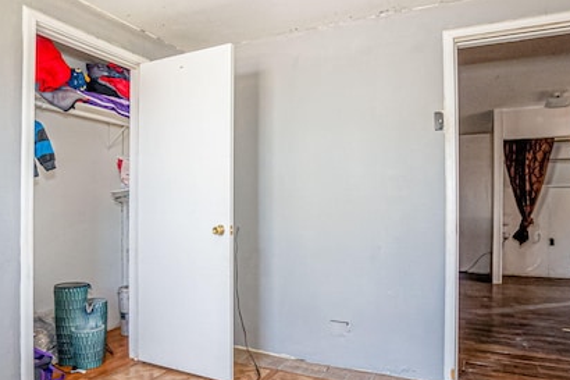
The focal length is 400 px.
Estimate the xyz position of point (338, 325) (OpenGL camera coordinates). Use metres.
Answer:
(0.36, -0.90, -2.59)

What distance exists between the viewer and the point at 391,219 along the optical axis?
96.4 inches

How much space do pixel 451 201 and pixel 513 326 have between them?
2.04m

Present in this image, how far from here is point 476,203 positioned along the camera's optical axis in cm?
628

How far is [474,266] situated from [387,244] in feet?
15.1

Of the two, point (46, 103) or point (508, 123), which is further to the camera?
point (508, 123)

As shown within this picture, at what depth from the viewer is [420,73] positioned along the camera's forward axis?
7.88 ft

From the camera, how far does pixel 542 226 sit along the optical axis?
5.82 m

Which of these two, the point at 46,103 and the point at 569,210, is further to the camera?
the point at 569,210

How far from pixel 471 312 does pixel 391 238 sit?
2256 millimetres

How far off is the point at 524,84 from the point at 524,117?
1598mm

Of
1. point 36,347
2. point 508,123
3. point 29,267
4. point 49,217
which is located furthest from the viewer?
point 508,123

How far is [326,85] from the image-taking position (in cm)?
268

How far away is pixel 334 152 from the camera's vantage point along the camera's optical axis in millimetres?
2644

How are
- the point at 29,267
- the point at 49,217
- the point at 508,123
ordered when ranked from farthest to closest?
the point at 508,123 → the point at 49,217 → the point at 29,267

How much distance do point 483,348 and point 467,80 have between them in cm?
269

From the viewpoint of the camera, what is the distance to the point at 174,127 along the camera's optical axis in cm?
259

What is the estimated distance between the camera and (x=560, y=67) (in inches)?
145

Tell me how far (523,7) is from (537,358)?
7.56 feet

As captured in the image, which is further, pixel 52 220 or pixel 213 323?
pixel 52 220

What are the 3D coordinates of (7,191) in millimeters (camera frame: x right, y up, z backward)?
(-1371, -11, -2016)

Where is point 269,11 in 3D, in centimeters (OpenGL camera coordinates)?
(-9, 111, -252)

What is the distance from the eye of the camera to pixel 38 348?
2.48 meters
